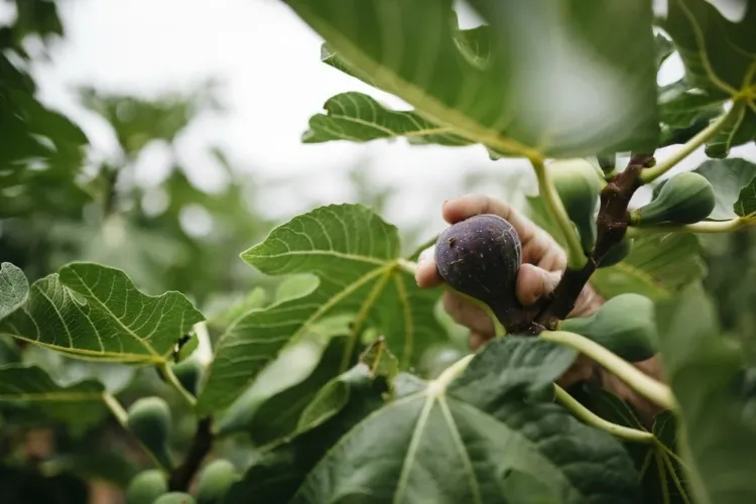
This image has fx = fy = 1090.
1. I'm curious how wide the green stem located at [616, 367] is. Give it in centimetres.
0.8 cm
